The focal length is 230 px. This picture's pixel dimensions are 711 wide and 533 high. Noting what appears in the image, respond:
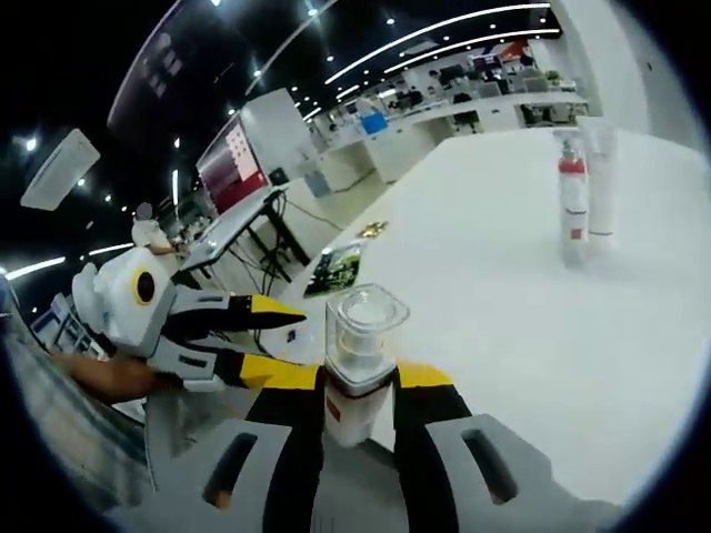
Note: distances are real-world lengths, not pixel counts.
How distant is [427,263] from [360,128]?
10.817ft

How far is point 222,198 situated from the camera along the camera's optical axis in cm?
65.4

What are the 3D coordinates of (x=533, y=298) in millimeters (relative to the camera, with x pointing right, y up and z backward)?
(210, -43, -221)

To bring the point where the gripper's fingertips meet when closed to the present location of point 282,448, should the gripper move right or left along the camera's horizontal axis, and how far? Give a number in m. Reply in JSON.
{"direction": "left", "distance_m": 0.032}

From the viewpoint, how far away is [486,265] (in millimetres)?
300

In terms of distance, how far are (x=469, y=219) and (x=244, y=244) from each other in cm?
168.1

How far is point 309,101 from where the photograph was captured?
4.512m

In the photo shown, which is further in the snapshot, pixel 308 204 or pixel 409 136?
pixel 409 136

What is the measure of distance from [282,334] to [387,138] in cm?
277.9

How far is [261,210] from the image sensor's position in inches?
20.17

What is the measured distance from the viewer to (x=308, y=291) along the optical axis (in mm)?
460

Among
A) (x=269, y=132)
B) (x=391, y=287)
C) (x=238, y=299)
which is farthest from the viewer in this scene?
(x=269, y=132)

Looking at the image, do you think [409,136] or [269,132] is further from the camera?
[269,132]

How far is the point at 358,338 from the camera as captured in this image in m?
0.081

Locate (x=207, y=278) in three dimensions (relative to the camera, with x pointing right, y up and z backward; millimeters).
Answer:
(-1134, -120, -1511)

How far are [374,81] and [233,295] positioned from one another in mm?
6318

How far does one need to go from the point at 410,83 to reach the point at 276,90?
10.536ft

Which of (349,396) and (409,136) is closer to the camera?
(349,396)

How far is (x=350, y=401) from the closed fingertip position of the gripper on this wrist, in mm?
41

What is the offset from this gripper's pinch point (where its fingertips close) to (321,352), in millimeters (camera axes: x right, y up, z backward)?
(-63, -73, -188)

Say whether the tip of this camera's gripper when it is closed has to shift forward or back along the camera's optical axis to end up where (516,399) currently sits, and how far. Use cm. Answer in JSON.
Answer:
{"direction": "forward", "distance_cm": 2.5}

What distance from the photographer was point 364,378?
0.083 meters

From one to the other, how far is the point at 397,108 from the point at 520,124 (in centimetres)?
426.7

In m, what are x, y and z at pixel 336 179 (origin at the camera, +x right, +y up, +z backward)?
(-0.354, 1.351, -3.658)

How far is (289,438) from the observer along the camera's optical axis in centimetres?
5.2

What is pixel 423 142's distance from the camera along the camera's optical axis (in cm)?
245.1

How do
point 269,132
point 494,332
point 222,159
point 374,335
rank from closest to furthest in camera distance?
1. point 374,335
2. point 494,332
3. point 222,159
4. point 269,132
